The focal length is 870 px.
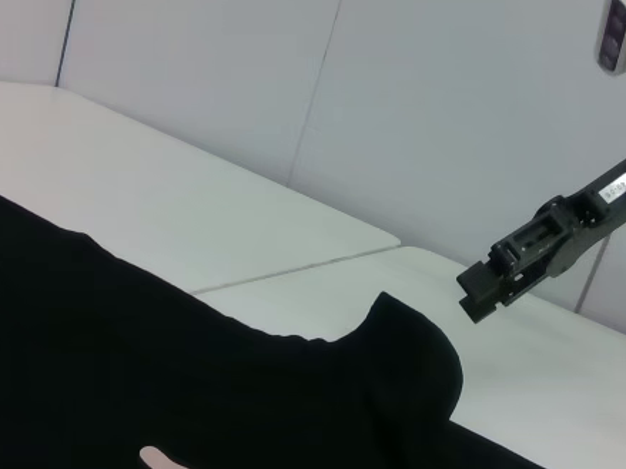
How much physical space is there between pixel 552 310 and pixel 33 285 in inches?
19.71

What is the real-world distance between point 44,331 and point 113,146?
1.578 feet

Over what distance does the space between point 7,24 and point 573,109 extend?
25.61 inches

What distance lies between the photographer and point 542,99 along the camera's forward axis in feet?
2.776

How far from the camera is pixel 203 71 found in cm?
102.9

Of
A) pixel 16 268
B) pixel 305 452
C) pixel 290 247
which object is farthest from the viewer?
pixel 290 247

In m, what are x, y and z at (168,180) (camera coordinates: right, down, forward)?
(-0.143, -0.054, 0.863)

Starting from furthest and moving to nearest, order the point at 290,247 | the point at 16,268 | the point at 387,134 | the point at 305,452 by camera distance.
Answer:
the point at 387,134 > the point at 290,247 > the point at 16,268 > the point at 305,452

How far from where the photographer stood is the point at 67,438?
38.1cm

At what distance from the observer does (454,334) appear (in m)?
0.686

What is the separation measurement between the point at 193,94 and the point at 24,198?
1.250 ft

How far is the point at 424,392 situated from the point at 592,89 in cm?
44.4

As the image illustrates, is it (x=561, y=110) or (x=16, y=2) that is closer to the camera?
(x=561, y=110)

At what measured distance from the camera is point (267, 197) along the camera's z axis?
91.4 centimetres

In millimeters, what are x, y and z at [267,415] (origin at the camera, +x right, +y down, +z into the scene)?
(-24, 94, 448)

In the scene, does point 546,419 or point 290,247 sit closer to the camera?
point 546,419

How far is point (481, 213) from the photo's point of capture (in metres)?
0.890

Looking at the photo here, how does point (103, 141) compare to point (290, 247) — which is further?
point (103, 141)

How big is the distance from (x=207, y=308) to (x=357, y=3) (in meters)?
0.482

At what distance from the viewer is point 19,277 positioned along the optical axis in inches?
20.97

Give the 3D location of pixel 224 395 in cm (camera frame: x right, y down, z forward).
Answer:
(-4.7, 8.5, 45.7)

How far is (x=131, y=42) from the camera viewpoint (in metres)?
1.070

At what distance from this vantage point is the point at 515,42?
85.4cm
